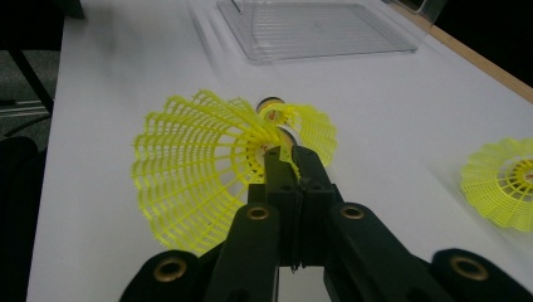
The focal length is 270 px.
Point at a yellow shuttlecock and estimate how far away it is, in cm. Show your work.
Pixel: (497, 185)
Opposite edges: (497, 144), (497, 224)
Apparent size = 224 - 144 = 80 px
True size: about 6.0 cm
Distance = focal length * true size / apparent size = 270 * 6.0 / 80 = 20.2 cm
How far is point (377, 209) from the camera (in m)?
0.198
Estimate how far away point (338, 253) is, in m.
0.066
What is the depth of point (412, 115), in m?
0.282
